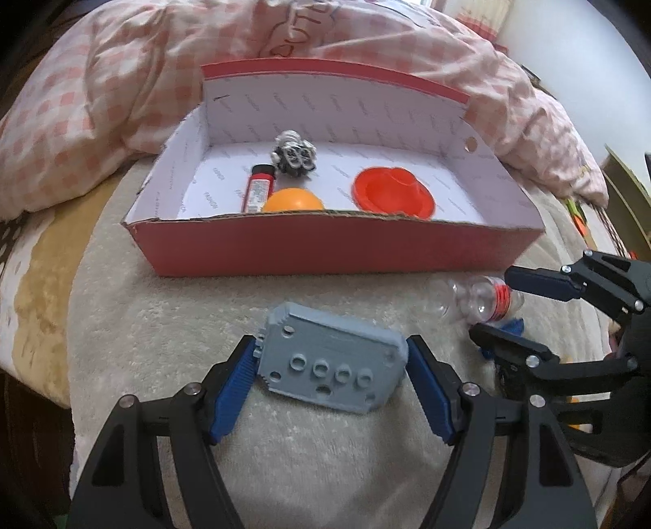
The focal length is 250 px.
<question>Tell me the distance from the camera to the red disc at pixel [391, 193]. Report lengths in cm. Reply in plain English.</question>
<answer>Looking through the camera, the red disc at pixel [391, 193] is about 17.8 centimeters away.</answer>
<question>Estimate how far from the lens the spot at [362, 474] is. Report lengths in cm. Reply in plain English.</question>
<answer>From where the picture was taken, the spot at [362, 474] is about 9.1 centimeters away.</answer>
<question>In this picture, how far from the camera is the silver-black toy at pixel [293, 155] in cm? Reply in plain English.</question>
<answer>The estimated depth of the silver-black toy at pixel [293, 155] from the camera is 17.9 centimeters.</answer>
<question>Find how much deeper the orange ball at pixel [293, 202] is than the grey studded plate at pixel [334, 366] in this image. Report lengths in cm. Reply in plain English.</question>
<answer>Along the optical axis, the orange ball at pixel [293, 202] is offset behind the grey studded plate at pixel [334, 366] by 2.7 centimeters.</answer>
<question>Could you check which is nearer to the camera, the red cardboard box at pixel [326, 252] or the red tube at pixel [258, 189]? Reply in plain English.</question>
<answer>For the red cardboard box at pixel [326, 252] versus the red tube at pixel [258, 189], closer to the camera is the red cardboard box.</answer>
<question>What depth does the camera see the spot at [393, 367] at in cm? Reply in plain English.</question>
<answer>From where the picture was taken, the spot at [393, 367] is about 10.2 centimeters away.</answer>
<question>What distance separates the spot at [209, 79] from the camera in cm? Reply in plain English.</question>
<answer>Along the camera's viewing axis, the spot at [209, 79] is 15.3 centimeters out.</answer>
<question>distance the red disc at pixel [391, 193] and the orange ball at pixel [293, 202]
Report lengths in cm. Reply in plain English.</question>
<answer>The 3D distance between the red disc at pixel [391, 193] and the orange ball at pixel [293, 202] comes to 8.6 centimeters.</answer>
